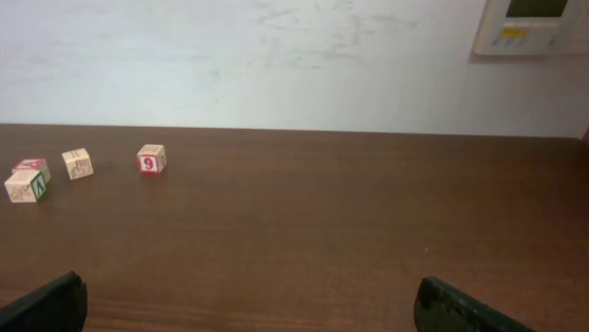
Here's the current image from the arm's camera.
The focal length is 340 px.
From the fingertips, how far forward (along the gripper axis) is the green-faced cube located at x=25, y=184? Measure in cm. No need to be exact. around 29 centimetres
If you want to line up with the green-faced cube located at x=25, y=184, is it a left or a right move? left
